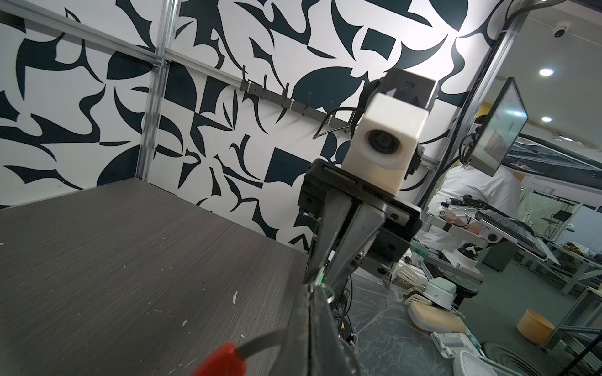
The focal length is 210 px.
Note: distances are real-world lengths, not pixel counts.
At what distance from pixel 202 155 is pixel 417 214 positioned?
32.48 inches

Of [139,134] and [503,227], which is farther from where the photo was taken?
[139,134]

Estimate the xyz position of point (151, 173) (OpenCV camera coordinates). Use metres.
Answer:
(-0.640, -0.025, 0.854)

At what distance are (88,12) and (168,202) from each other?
51.2 centimetres

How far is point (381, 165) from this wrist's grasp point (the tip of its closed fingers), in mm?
80

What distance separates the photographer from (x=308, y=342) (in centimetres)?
6.2

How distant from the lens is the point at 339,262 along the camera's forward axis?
0.134 metres

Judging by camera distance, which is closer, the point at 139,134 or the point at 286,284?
the point at 286,284

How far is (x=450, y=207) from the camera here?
2.507 ft

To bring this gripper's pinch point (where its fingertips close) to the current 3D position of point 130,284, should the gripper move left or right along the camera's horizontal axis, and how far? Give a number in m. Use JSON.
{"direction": "left", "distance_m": 0.368}

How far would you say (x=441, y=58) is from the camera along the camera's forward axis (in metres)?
0.652

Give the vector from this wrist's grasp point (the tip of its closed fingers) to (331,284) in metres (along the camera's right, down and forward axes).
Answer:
(0.015, 0.009, 0.034)

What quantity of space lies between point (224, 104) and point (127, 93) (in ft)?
0.982

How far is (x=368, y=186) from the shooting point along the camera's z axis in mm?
173

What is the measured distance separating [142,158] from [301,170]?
62.8 centimetres

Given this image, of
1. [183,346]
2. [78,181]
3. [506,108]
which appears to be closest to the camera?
[183,346]

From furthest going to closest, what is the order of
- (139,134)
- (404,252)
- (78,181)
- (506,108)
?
(139,134) → (78,181) → (506,108) → (404,252)

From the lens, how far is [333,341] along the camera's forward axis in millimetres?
63

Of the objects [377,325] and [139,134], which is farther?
[139,134]

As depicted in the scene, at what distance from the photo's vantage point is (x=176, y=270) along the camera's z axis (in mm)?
504

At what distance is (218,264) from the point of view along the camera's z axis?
1.862 feet

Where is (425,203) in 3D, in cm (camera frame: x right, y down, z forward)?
(39.6, 7.5, 71.4)

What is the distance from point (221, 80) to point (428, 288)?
982mm

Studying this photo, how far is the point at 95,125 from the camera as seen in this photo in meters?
0.633

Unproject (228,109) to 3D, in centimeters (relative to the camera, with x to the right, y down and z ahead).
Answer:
(-29.2, -24.1, 76.5)

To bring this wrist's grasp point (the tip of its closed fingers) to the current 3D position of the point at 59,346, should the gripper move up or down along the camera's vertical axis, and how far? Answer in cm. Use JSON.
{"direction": "down", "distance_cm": 18.2}

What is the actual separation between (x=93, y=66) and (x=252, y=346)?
0.823m
